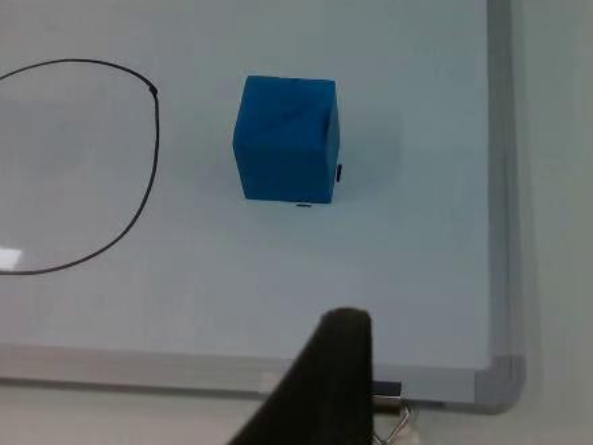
From this photo, how wide is the blue cube?
[a] 82 mm
[b] 162 mm
[c] 115 mm
[d] 58 mm
Answer:
d
